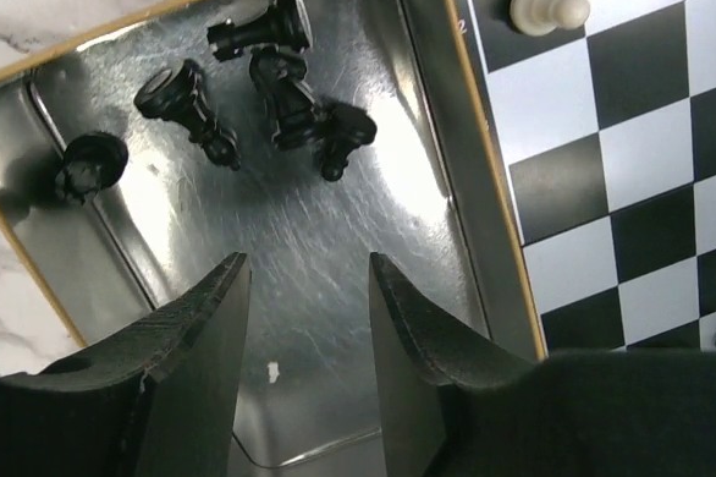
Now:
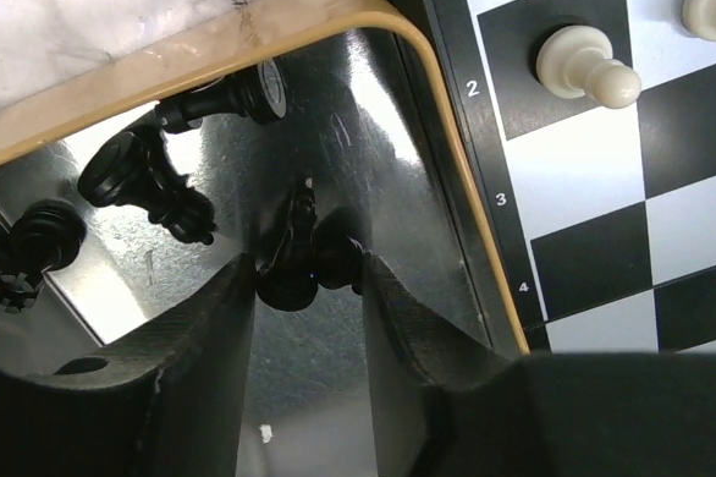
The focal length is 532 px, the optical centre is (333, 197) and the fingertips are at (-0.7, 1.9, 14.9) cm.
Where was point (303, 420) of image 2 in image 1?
[309, 359]
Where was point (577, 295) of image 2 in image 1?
[547, 220]
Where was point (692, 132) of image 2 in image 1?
[630, 73]
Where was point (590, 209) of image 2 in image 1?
[554, 139]
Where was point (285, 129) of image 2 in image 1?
[309, 68]
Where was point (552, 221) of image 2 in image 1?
[526, 148]
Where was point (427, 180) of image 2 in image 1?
[422, 117]
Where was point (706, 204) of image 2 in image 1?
[645, 138]
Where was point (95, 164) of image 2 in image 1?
[151, 83]
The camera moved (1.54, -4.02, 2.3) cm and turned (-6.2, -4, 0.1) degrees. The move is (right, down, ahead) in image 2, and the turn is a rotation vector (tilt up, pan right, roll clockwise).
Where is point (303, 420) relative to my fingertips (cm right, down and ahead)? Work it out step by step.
Match in image 1: (309, 359)
Lens distortion: small
With the camera's turn undone = (309, 359) rotated by (6.2, 4, -0.1) degrees = (347, 298)
Shift in y = 298 − 420 = -122 px
Pixels from centre = 298 − 197 = 101 px
Depth = (focal length × move down − pixels from centre × move ahead) / shift = (532 × (-4.02) − 101 × 2.3) / (-122) = (-2138.64 − 232.3) / (-122) = -2370.94 / (-122) = 19.4 cm
Right of the camera = (x − centre x) × depth / focal length = (303 − 333) × 19.4 / 532 = -1.1 cm
Down from the camera = (y − centre y) × depth / focal length = (420 − 197) × 19.4 / 532 = 8.1 cm
From the fingertips = (right, down, depth) − fingertips = (-1.1, 8.1, 19.4) − (-0.7, 1.9, 14.9) = (-0.4, 6.2, 4.5) cm
If I closed now, would that point be between the fingertips? no
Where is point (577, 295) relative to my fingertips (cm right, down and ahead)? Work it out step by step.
Match in image 1: (547, 220)
Lens distortion: small
With the camera's turn undone = (547, 220) rotated by (6.2, 4, -0.1) degrees = (592, 162)
Shift in y = 162 − 295 = -133 px
Pixels from centre = 162 − 197 = -35 px
Depth = (focal length × move down − pixels from centre × move ahead) / shift = (532 × (-4.02) − (-35) × 2.3) / (-133) = (-2138.64 − (-80.5)) / (-133) = -2058.14 / (-133) = 15.5 cm
Right of the camera = (x − centre x) × depth / focal length = (577 − 333) × 15.5 / 532 = 7.1 cm
Down from the camera = (y − centre y) × depth / focal length = (295 − 197) × 15.5 / 532 = 2.9 cm
From the fingertips = (right, down, depth) − fingertips = (7.1, 2.9, 15.5) − (-0.7, 1.9, 14.9) = (7.8, 1.0, 0.6) cm
If I closed now, would that point be between the fingertips? no
